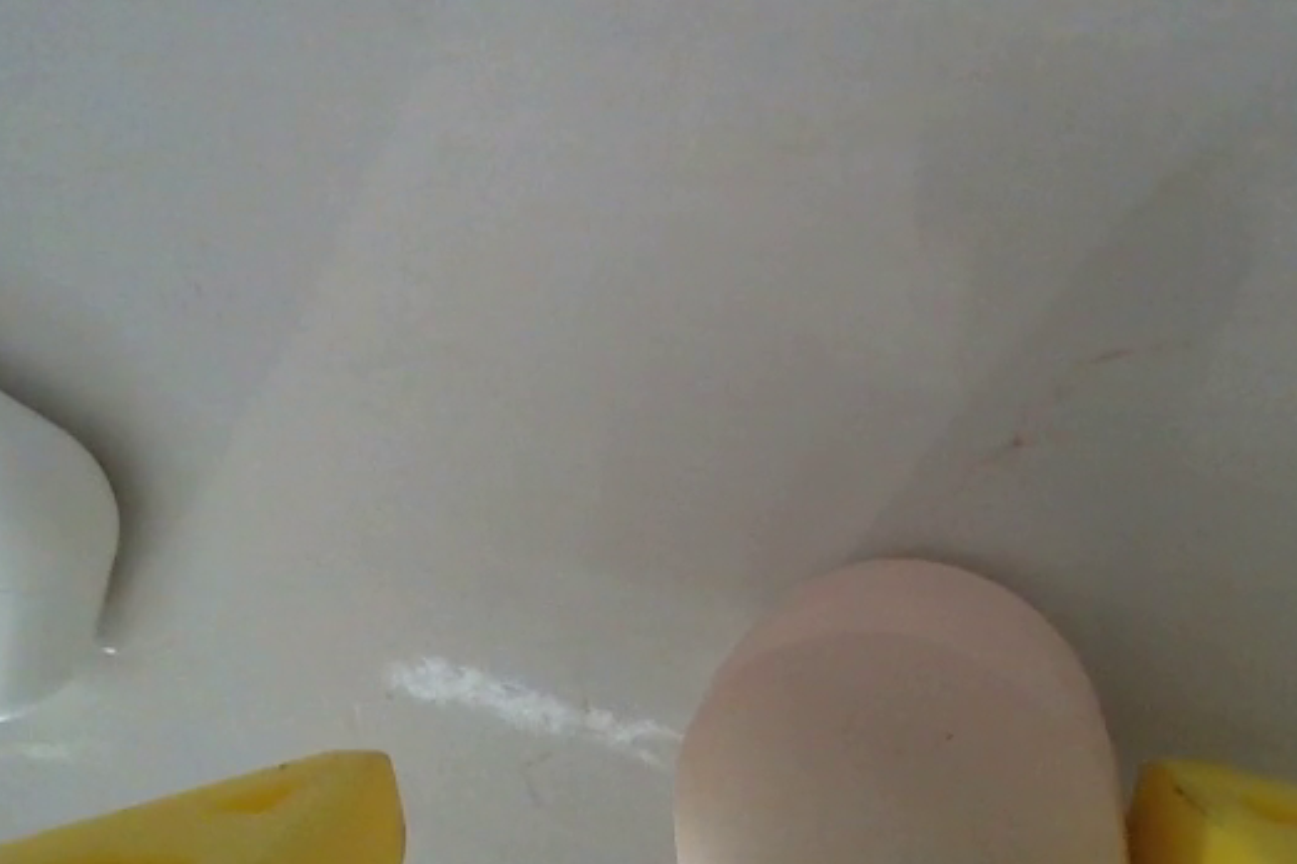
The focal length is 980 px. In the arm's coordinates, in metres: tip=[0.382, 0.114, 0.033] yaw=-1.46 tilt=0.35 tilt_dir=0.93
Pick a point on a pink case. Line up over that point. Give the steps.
Pink case: pixel (902, 827)
Spot straight below the gripper: (763, 800)
Offset right in the picture ≈ 0.014 m
Offset up in the picture ≈ 0.001 m
Picture right, in the arm's axes = (cos(yaw), sin(yaw)) = (cos(-1.46), sin(-1.46)) = (0.111, -0.994)
Picture up, in the arm's axes = (-sin(yaw), cos(yaw)) = (0.994, 0.111)
Move = offset right * picture right + offset up * picture up = 0.014 * (0.111, -0.994) + 0.001 * (0.994, 0.111) = (0.003, -0.014) m
New position = tip + move = (0.382, 0.114) + (0.003, -0.014) = (0.385, 0.100) m
Length of the move = sqrt(0.003^2 + (-0.014)^2) = 0.014 m
Lined up to begin with (within 0.02 m)? 0.014 < 0.02, so yes
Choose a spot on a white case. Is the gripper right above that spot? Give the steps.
White case: pixel (21, 539)
Spot straight below the gripper: (763, 800)
Offset right in the picture ≈ -0.094 m
Offset up in the picture ≈ 0.017 m
Picture right, in the arm's axes = (cos(yaw), sin(yaw)) = (cos(-1.46), sin(-1.46)) = (0.111, -0.994)
Picture up, in the arm's axes = (-sin(yaw), cos(yaw)) = (0.994, 0.111)
Move = offset right * picture right + offset up * picture up = -0.094 * (0.111, -0.994) + 0.017 * (0.994, 0.111) = (0.006, 0.095) m
New position = tip + move = (0.382, 0.114) + (0.006, 0.095) = (0.388, 0.209) m
Length of the move = sqrt(0.006^2 + 0.095^2) = 0.095 m
Lined up (within 0.02 m)? 0.095 >= 0.02, so no
